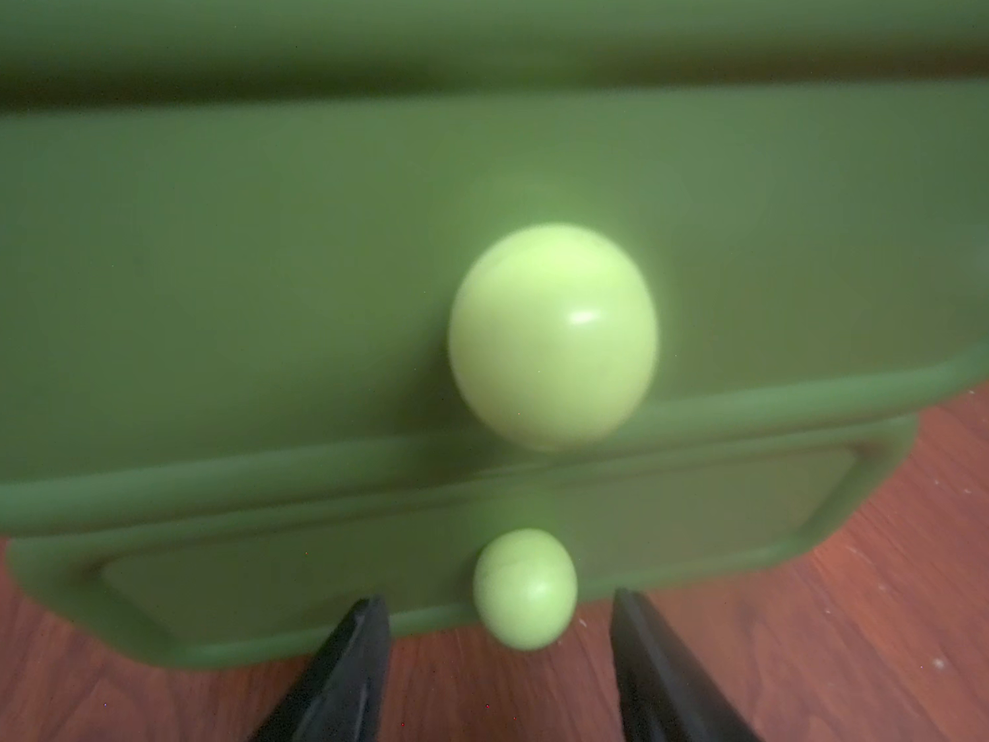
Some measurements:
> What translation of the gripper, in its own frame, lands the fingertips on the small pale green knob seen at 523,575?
Getting the fingertips onto the small pale green knob seen at 523,575 requires moving 3 mm to the right, 14 mm up and 4 mm back.
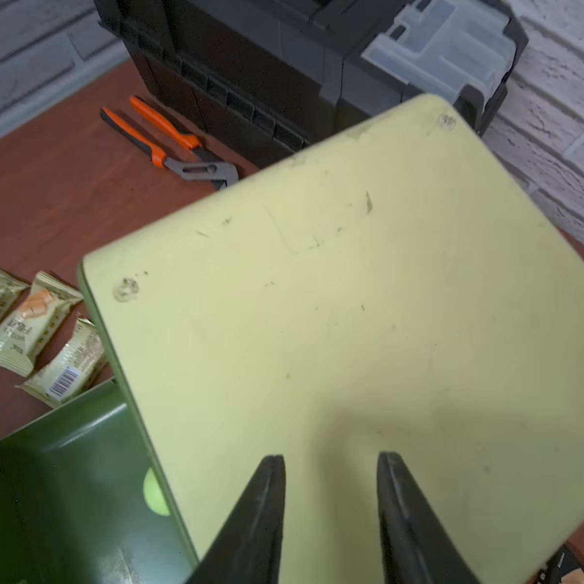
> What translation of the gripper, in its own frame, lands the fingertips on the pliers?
Getting the fingertips onto the pliers requires moving 150 mm to the left, 27 mm up and 361 mm forward.
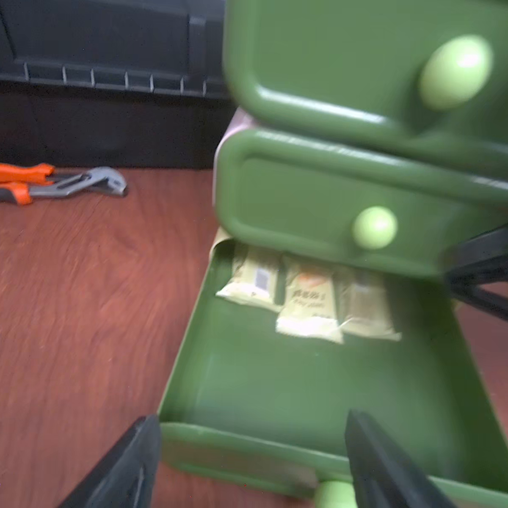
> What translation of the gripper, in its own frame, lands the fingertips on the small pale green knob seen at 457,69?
Getting the fingertips onto the small pale green knob seen at 457,69 requires moving 80 mm to the right, 100 mm up and 70 mm forward.
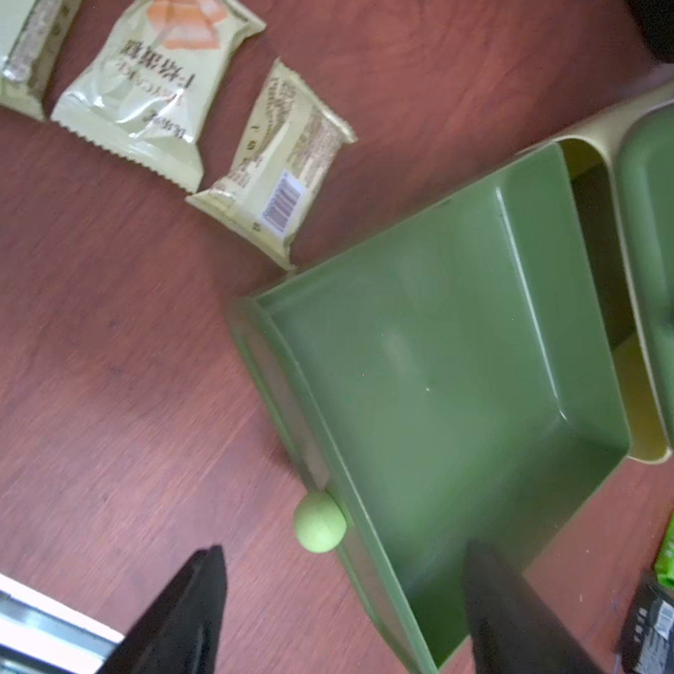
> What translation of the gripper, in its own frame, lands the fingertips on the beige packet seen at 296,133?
Getting the fingertips onto the beige packet seen at 296,133 requires moving 25 mm to the left, 70 mm up and 147 mm forward.
